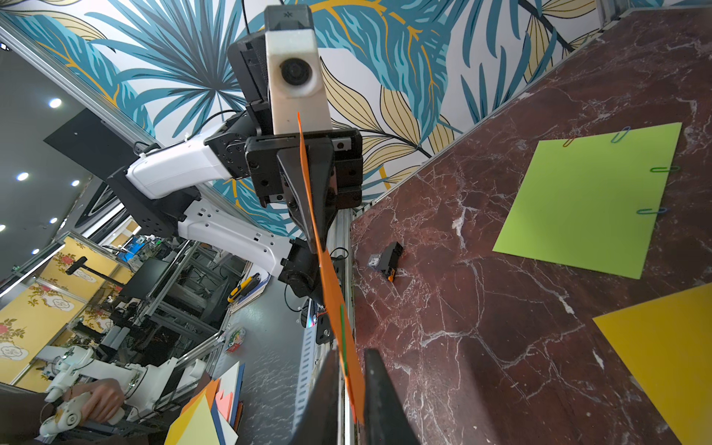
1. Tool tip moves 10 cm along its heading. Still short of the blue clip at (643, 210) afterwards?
Yep
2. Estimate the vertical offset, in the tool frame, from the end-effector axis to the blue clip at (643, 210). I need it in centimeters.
down by 3.0
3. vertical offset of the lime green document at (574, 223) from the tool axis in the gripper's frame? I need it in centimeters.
down by 6.1
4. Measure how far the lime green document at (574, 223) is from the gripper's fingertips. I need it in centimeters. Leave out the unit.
37.2
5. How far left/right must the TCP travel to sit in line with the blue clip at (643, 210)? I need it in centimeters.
right by 33.1
